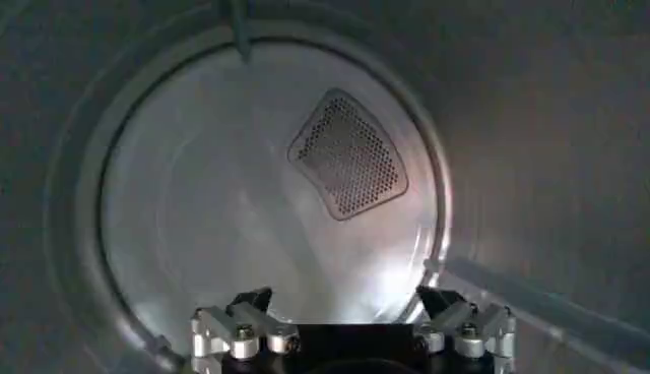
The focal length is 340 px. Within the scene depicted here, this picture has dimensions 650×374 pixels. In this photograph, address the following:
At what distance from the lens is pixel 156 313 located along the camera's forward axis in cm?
59.5

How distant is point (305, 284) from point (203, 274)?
0.633 ft

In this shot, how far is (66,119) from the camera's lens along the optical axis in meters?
0.462

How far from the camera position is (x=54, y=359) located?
457 mm

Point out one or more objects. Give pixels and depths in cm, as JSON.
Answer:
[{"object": "perforated vent", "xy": [348, 153], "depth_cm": 60.5}]

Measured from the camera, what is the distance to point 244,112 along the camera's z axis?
1.946 feet

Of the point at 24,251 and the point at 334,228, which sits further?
the point at 334,228

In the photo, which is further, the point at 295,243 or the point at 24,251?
the point at 295,243

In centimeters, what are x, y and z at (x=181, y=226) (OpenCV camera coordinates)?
(-26.4, 6.3, 61.1)

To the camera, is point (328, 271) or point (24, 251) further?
point (328, 271)

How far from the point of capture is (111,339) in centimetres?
53.8

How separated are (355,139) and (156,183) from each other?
0.359 m

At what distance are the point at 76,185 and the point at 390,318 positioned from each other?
58.4 cm

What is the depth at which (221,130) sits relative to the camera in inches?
23.37

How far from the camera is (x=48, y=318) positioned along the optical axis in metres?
0.463

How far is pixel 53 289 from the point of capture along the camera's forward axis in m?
0.479

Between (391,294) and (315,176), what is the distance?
27.0 centimetres

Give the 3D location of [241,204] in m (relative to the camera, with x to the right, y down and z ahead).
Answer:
(-0.157, 0.025, 0.621)
